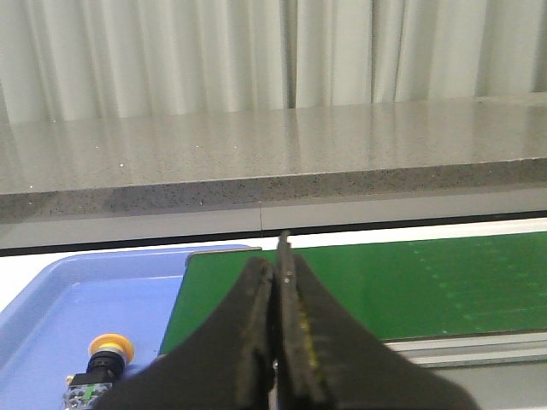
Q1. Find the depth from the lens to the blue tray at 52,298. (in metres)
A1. approximately 0.487 metres

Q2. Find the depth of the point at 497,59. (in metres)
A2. approximately 1.215 metres

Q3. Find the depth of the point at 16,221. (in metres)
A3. approximately 0.606 metres

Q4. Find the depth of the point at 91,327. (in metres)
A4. approximately 0.447 metres

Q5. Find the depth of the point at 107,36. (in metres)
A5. approximately 1.115 metres

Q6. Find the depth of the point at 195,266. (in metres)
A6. approximately 0.422 metres

